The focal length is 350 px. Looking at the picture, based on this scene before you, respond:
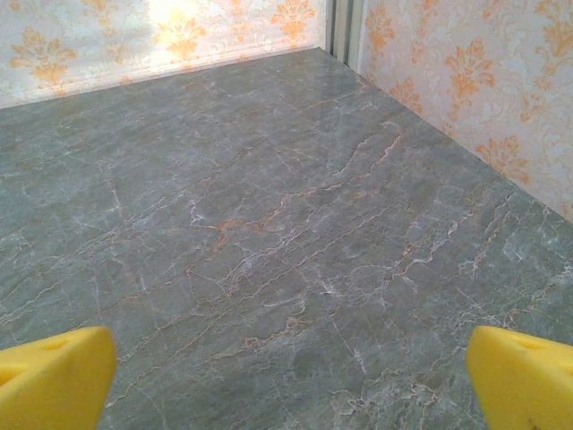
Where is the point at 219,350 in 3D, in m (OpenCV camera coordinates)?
(-0.035, 0.068, 0.171)

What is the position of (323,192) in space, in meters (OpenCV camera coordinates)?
(0.024, -0.014, 0.254)

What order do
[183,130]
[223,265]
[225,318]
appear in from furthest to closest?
1. [183,130]
2. [223,265]
3. [225,318]

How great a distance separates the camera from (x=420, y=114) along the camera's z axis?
395mm

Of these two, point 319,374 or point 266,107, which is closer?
point 319,374

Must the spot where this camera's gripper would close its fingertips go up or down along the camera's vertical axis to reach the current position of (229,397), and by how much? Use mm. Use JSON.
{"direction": "down", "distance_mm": 48}

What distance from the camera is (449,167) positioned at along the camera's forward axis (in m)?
0.272

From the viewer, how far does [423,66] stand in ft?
1.219

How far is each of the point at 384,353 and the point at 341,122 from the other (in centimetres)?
21.5

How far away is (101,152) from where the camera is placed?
0.297m

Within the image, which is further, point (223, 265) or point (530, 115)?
point (530, 115)

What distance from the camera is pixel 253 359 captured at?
16.8cm

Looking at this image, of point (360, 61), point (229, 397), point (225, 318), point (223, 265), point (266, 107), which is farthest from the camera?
point (360, 61)

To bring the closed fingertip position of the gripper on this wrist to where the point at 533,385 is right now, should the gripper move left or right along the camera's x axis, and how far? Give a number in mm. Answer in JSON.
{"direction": "right", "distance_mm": 49}

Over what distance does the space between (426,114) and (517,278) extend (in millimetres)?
239

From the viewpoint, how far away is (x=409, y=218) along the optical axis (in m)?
0.234

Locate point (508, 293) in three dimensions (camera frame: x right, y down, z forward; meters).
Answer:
(0.120, 0.045, 0.191)

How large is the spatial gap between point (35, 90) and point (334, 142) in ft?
1.079

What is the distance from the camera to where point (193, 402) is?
15.5 cm

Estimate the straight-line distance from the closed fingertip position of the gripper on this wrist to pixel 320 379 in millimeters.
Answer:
81

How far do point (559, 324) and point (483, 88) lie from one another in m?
0.221

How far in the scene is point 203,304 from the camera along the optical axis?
190 millimetres

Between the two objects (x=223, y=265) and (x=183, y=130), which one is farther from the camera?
(x=183, y=130)

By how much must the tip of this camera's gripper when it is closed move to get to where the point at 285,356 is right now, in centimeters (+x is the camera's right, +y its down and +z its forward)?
(-0.3, 3.5, 7.6)

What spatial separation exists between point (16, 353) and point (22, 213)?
0.215m

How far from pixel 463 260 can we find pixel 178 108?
0.949 ft

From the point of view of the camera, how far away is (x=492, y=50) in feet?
0.971
